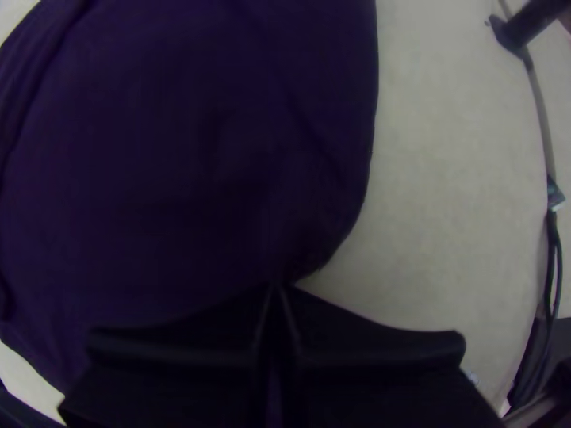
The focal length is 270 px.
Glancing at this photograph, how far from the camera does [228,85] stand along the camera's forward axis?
0.131m

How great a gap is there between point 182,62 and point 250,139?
6.5 cm

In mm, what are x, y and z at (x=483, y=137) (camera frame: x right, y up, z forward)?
(127, 49, 136)

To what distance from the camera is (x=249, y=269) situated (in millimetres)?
124

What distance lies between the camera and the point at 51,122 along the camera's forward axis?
0.126 meters

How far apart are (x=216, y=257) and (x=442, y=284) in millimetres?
118

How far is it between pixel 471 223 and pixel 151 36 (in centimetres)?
22.4

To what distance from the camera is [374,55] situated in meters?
0.135

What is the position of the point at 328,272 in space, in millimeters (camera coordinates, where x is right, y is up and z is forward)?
(20, -27, 125)

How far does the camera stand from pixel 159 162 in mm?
125

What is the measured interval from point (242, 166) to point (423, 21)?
17.4cm

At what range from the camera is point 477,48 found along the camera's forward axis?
5.74 inches

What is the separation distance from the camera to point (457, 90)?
0.456 ft

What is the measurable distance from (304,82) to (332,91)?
0.015 meters

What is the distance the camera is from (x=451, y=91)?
13.9cm

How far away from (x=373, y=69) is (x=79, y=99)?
0.182 meters

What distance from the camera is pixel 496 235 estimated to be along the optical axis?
0.427 feet

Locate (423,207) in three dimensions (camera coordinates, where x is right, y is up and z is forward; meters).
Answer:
(0.072, 0.004, 0.130)
